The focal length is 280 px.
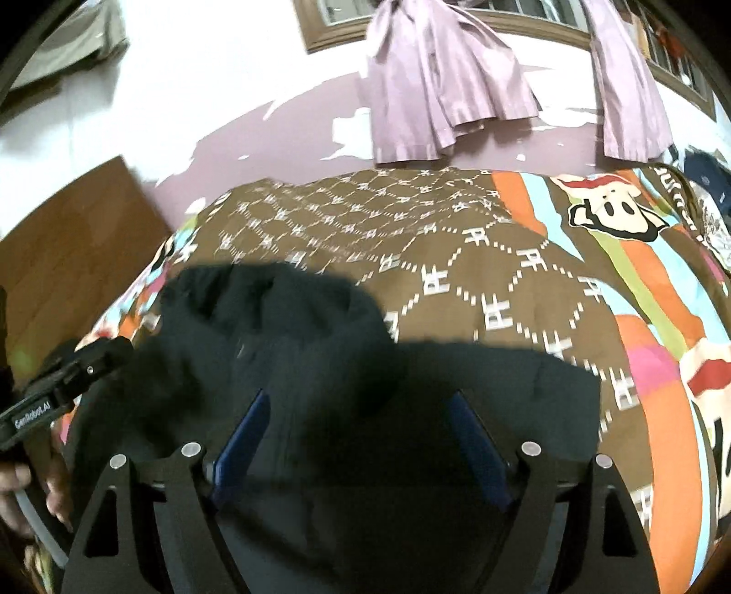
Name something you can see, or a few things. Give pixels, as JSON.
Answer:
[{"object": "wooden headboard", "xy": [69, 238]}]

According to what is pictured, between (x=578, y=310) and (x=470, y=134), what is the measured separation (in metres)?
0.696

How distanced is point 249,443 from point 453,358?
0.147m

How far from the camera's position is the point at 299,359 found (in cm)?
19.3

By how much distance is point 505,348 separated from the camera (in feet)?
0.585

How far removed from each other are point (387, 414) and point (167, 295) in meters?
0.204

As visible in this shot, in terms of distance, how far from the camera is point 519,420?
0.139m

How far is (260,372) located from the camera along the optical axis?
0.205m

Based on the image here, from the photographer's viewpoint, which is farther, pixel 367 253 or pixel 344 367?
pixel 367 253

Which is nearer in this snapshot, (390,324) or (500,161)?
(390,324)

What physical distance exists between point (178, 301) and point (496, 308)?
10.84 inches

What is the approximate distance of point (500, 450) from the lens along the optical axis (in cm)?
6.9

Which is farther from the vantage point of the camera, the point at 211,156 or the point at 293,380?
the point at 211,156

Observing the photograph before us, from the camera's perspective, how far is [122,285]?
0.764 m

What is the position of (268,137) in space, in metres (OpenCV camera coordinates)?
(-0.302, -0.587, 0.746)

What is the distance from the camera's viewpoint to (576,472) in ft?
0.187

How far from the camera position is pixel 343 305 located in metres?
0.195

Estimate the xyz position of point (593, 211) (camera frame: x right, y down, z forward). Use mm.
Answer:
(523, -241, 440)
